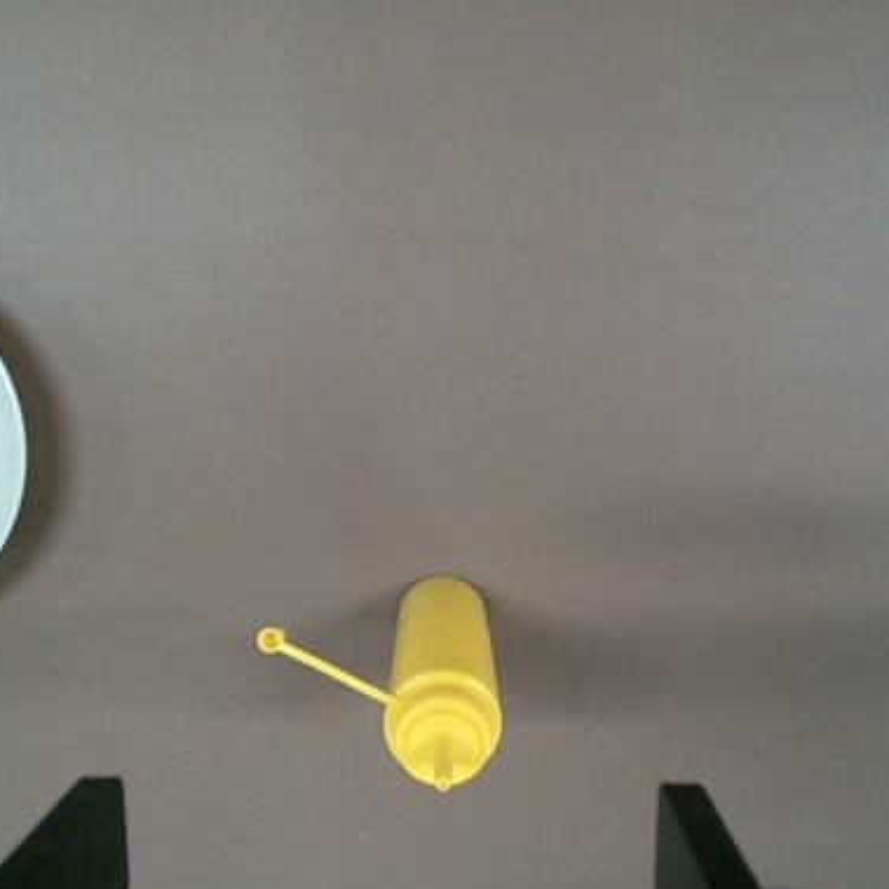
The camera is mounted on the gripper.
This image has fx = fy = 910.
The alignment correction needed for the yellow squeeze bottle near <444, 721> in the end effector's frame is 0.3 inches to the right and 2.2 inches down.
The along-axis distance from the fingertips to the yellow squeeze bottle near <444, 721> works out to 7.0 inches.
